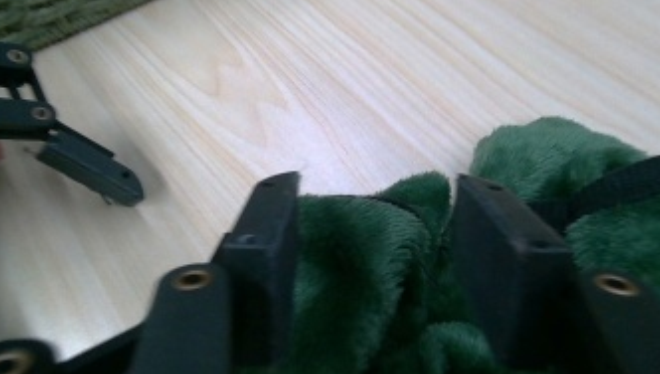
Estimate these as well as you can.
Estimate how far from the lens point (607, 12) is. [centimeters] No need to be exact.
25
Where along the depth axis is point (535, 2), counting from the camera in centimeters? No need to be exact.
25
Depth check: is point (122, 24) in front of point (148, 187) from the camera's point of view? Write 1 for yes and 0 for no.
0
Depth reading at point (426, 94) in centimeters? No need to be exact.
22
Estimate how far from the lens point (420, 0) is. [centimeters] No need to be exact.
26
How far into the scene is point (382, 52), counting from the camera in centimeters? No need to be exact.
24
